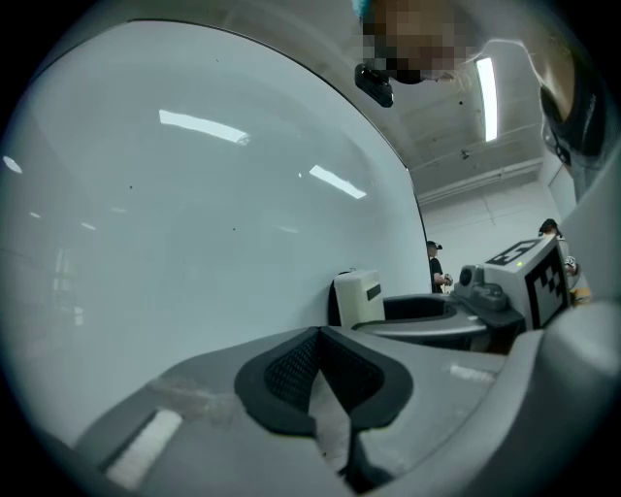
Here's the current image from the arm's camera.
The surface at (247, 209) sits 121 millimetres from the camera.
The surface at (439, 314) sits 121 millimetres from the camera.
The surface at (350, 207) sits 217 millimetres from the camera.
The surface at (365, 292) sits 119 millimetres from the camera.
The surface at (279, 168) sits 149 millimetres from the camera.
